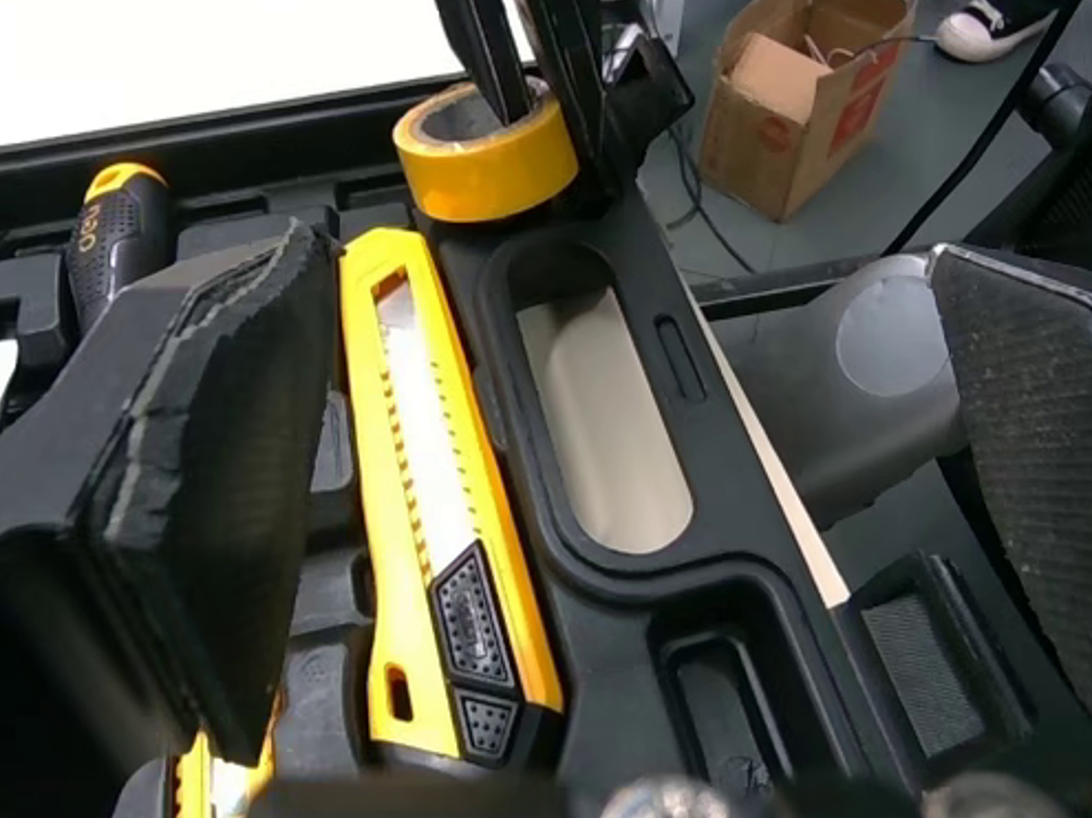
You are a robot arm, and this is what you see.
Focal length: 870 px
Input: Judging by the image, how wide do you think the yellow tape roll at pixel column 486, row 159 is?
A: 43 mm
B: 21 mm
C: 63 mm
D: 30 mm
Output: A
